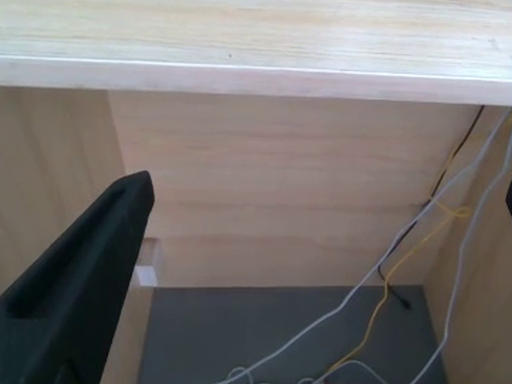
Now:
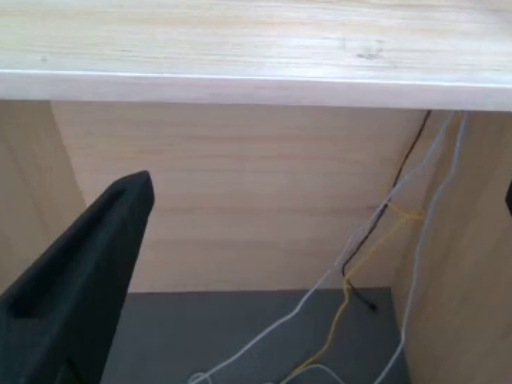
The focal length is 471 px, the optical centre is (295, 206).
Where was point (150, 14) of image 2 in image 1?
[294, 13]
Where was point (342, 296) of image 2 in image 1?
[381, 293]
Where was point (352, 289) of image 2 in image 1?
[388, 286]
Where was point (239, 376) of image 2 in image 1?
[278, 371]
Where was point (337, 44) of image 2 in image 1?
[481, 46]
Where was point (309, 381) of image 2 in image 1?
[347, 377]
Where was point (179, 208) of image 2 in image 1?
[225, 204]
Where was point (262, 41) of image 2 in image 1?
[410, 42]
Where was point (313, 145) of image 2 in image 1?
[364, 143]
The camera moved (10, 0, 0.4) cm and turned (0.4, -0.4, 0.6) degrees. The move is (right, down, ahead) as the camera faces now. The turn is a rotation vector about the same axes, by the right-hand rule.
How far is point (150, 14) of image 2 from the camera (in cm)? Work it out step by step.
In image 1: (294, 13)
Lens distortion: small
With the camera's turn undone = (294, 13) rotated by (-0.4, 0.4, -0.6) degrees = (295, 17)
Parallax in x = 295 - 150 = 145 px
Pixels from centre = 295 - 295 = 0 px
Depth = (focal length * move right - pixels from centre * move ahead) / parallax = (471 * 10 - 0 * 0.4) / 145 = (4710 - 0) / 145 = 4710 / 145 = 32.5 cm
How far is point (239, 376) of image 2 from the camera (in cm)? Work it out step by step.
In image 1: (278, 371)
Lens distortion: small
With the camera's turn undone = (278, 371) rotated by (-0.4, 0.4, -0.6) degrees = (283, 375)
Parallax in x = 283 - 239 = 44 px
Pixels from centre = 283 - 295 = -12 px
Depth = (focal length * move right - pixels from centre * move ahead) / parallax = (471 * 10 - (-12) * 0.4) / 44 = (4710 - (-4.8)) / 44 = 4714.8 / 44 = 107.2 cm
